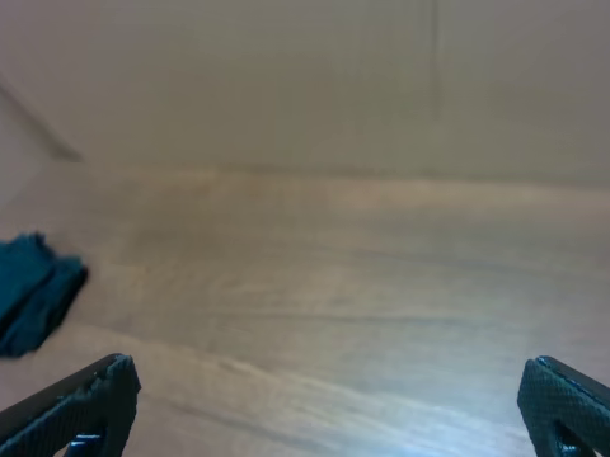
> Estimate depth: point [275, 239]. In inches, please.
About 28.0 in.
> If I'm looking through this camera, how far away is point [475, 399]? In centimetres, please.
Looks like 47.5 cm.
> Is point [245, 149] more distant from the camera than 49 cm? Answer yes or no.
yes
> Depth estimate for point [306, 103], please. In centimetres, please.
Roughly 66.9 cm.
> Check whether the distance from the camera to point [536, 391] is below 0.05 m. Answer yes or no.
no
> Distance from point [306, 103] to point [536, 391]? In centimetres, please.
roughly 63.2 cm
